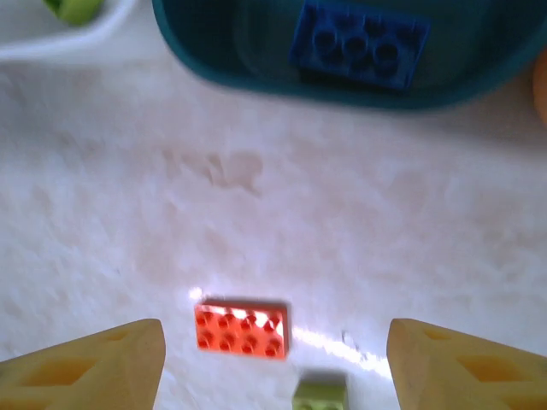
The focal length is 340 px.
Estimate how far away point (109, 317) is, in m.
0.267
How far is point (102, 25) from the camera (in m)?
0.162
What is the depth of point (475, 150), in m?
0.176
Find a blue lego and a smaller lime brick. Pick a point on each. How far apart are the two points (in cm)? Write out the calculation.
Blue lego: at (360, 43), depth ≈ 17.0 cm
Smaller lime brick: at (312, 395), depth ≈ 20.9 cm
Offset in the image plane ≈ 20.2 cm
Depth offset = 20.9 - 17.0 = 3.9 cm
Straight-line distance = √(offset in the image plane² + depth offset²) = √(20.2² + 3.9²) = 20.6 cm
